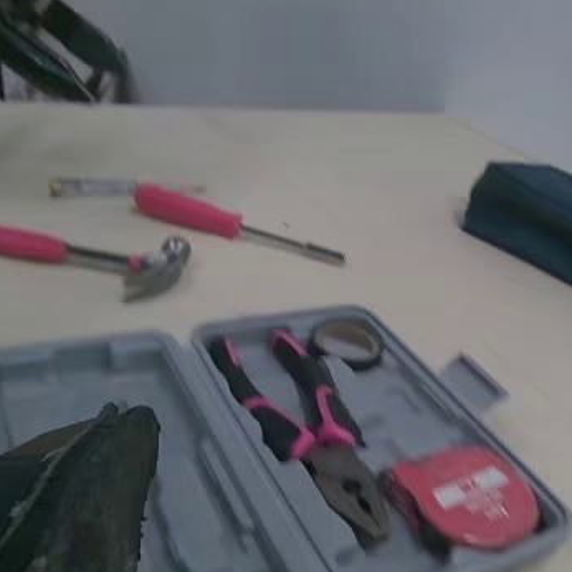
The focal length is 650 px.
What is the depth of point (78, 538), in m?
0.069
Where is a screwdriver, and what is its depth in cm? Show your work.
Pixel: (164, 205)
Edges: (134, 194), (337, 264)
Size in the image = √((337 − 134)² + (264 − 194)²) = 215 px
Real size ≈ 16.8 cm
Distance from the camera = focal length × real size ÷ size in the image = 650 × 16.8 ÷ 215 = 50.8 cm
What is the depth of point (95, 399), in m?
0.316
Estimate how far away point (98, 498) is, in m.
0.076
